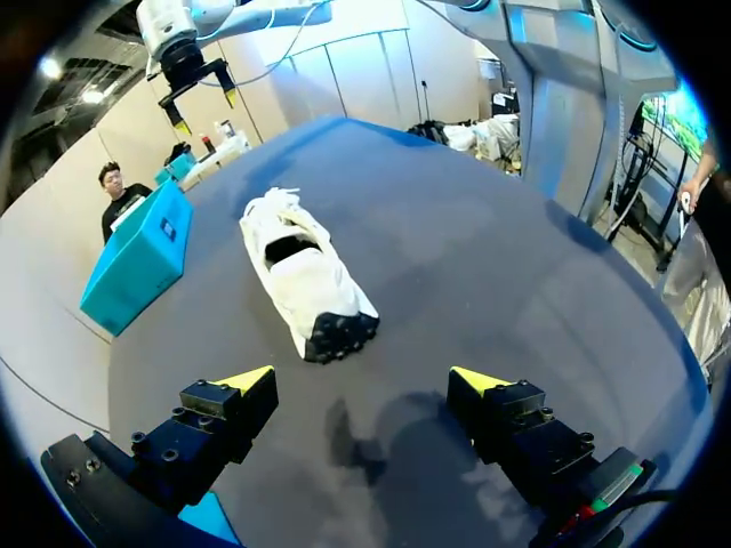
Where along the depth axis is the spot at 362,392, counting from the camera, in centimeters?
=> 21.2 cm.
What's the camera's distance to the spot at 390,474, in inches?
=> 6.2 in.
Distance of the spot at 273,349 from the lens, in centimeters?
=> 25.9 cm.
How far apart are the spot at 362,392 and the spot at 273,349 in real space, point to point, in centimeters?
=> 11.7 cm.
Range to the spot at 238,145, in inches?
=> 54.9 in.
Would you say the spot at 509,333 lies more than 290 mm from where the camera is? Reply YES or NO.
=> NO.
